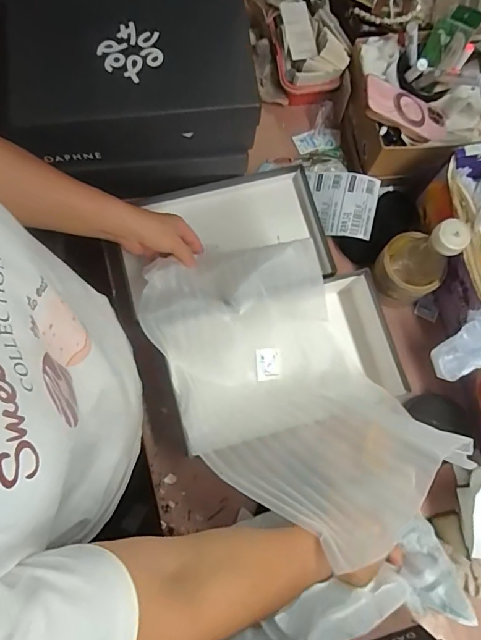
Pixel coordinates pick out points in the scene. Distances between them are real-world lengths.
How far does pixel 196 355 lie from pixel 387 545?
31.2cm

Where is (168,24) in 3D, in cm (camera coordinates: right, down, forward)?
(-9.0, -36.9, 58.5)

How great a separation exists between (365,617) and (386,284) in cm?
41.5

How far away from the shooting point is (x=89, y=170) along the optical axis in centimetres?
63.7

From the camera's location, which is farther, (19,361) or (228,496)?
(228,496)

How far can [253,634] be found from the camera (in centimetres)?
54.5

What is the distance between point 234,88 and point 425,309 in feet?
1.36

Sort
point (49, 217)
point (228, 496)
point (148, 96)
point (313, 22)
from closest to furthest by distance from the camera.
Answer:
point (49, 217) < point (148, 96) < point (228, 496) < point (313, 22)

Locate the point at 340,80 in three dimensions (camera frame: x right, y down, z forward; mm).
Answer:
(156, -371, 729)

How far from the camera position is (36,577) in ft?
0.80

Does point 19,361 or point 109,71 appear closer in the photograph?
point 19,361

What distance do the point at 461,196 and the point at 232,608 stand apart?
1.750 feet

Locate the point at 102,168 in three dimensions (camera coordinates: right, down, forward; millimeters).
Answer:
(-189, -208, 641)

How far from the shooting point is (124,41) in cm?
57.3

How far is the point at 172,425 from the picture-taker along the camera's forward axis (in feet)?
2.13

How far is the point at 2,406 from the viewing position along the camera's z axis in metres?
0.25

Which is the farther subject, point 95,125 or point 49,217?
point 95,125

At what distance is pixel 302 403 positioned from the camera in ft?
1.97

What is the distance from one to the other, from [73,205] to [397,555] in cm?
56.2

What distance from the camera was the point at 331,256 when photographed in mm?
715

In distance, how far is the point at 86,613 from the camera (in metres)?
0.25

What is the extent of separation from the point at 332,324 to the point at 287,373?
0.323ft

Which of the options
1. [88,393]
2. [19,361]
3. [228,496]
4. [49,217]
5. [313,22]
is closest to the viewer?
[19,361]
